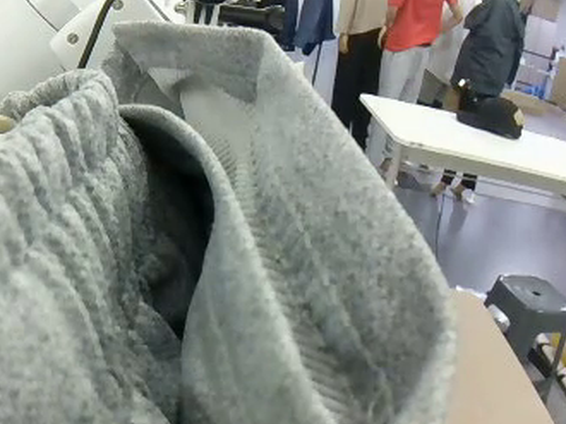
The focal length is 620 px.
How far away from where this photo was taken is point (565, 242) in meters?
3.72

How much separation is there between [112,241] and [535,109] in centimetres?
624.1

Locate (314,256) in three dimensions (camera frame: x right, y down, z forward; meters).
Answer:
(0.004, 0.006, 0.086)

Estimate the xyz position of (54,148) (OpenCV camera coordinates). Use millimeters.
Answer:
(-29, -9, 77)

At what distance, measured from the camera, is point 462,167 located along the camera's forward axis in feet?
5.84

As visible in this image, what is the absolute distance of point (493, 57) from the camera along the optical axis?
3.78 meters

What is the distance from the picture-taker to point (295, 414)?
7.0 cm

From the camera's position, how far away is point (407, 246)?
80mm

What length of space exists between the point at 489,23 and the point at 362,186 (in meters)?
4.03

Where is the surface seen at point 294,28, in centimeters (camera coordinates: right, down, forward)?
(9.4, -122.7, 404.7)

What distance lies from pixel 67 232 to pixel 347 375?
41mm

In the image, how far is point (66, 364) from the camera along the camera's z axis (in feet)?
0.22

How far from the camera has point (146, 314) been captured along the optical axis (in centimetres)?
8.8

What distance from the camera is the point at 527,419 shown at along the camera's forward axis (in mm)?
647

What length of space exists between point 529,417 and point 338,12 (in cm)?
385.6

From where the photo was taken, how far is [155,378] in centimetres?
8.4

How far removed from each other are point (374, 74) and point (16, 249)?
14.010ft

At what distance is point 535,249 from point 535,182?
1.87m
